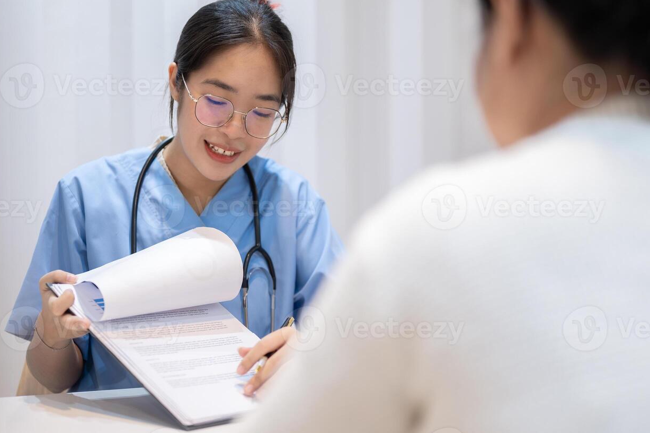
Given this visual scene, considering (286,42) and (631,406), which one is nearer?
(631,406)

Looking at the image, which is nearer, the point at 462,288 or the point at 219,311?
the point at 462,288

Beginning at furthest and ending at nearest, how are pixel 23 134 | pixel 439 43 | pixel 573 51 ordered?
pixel 439 43, pixel 23 134, pixel 573 51

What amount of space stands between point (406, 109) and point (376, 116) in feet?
0.32

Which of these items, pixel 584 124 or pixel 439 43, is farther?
pixel 439 43

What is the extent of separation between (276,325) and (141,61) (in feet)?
2.79

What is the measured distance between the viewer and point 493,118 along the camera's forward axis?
45 cm

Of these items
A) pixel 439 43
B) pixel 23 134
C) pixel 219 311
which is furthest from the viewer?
pixel 439 43

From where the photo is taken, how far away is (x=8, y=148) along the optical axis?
157 centimetres

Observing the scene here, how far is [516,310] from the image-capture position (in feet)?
1.09

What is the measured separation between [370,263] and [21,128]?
1.49 metres

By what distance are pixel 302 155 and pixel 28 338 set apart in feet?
3.09

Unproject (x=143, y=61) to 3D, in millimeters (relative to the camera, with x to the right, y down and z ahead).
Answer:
(-490, -417, 1656)

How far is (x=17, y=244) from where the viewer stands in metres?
1.60

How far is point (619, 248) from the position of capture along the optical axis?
351 millimetres

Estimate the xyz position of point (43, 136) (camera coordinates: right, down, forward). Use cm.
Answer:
(-73, -21, 159)

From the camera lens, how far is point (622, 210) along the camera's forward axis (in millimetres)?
358

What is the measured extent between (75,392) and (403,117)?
50.2 inches

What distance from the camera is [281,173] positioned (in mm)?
1406

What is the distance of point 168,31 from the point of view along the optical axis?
166 centimetres

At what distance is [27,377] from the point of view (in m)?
1.15

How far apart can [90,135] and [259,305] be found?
2.45ft

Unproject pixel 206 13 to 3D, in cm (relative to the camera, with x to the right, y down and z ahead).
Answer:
(-24, -42, 126)
